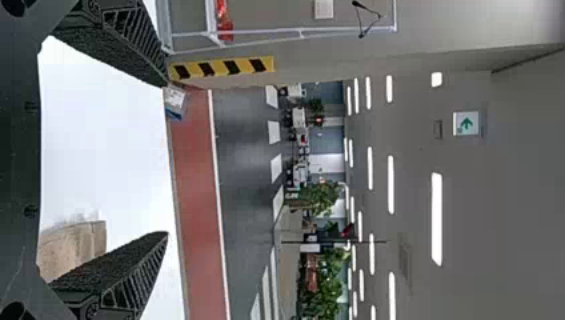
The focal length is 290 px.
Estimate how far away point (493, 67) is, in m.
2.350
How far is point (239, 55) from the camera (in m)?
2.019
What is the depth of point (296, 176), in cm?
980.0
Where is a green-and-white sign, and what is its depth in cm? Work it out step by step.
Pixel: (468, 118)
Opposite edges: (467, 112), (467, 135)
Size in the image = 135 - 112 = 23 px
Real size ≈ 21.7 cm
Depth = focal length × real size / size in the image = 290 × 21.7 / 23 = 273.6 cm
